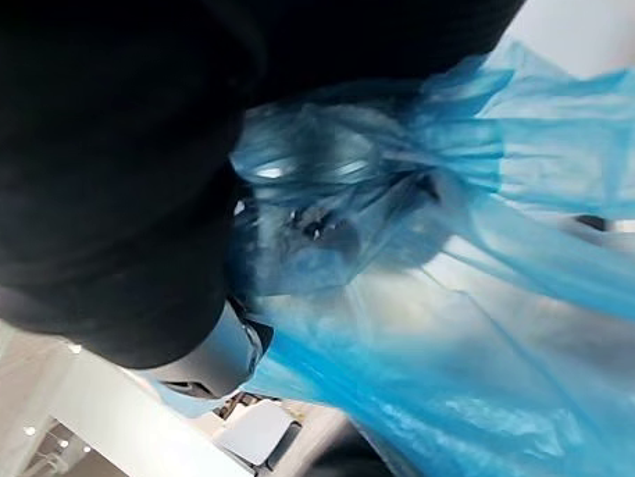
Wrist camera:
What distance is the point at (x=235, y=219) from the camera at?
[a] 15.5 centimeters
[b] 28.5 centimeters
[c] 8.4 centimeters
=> [c] 8.4 centimeters
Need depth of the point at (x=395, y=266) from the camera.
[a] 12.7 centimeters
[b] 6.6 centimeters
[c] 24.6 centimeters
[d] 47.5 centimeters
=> [a] 12.7 centimeters
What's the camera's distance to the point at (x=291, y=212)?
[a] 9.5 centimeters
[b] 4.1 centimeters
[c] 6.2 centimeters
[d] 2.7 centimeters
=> [a] 9.5 centimeters
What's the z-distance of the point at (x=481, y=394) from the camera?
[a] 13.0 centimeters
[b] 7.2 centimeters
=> [a] 13.0 centimeters
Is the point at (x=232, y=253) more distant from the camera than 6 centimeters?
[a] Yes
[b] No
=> [a] Yes
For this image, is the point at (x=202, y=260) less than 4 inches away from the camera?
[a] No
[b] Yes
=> [b] Yes
